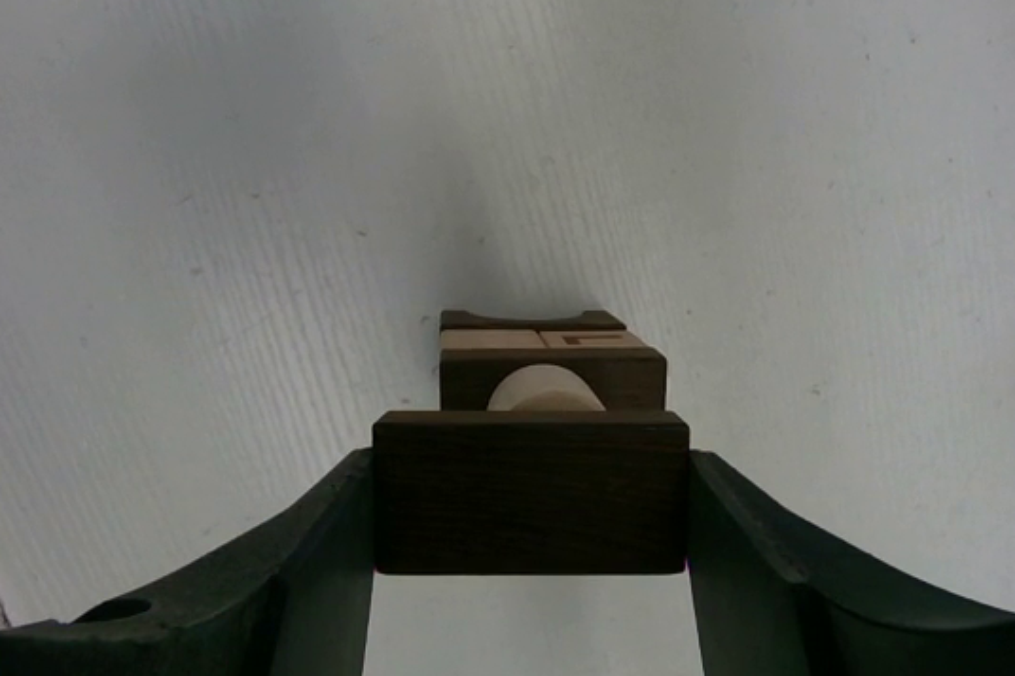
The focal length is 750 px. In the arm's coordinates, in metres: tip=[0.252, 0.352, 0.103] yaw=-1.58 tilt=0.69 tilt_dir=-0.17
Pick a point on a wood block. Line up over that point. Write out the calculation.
Wood block: at (483, 493)
Where the gripper would land: (540, 447)
Gap right in the image ≈ -0.012 m
Gap up in the image ≈ -0.002 m
Image right, in the arm's axes = (cos(yaw), sin(yaw)) = (cos(-1.58), sin(-1.58)) = (-0.009, -1.000)
Image up, in the arm's axes = (-sin(yaw), cos(yaw)) = (1.000, -0.009)
Move = gap right × image right + gap up × image up = -0.012 × (-0.009, -1.000) + (-0.002) × (1.000, -0.009) = (-0.002, 0.012) m
New position = tip + move = (0.252, 0.352) + (-0.002, 0.012) = (0.250, 0.364) m
Distance to move = √((-0.002)² + 0.012²) = 0.012 m
Lined up before moving (within 0.02 m)? 0.012 < 0.02, so yes
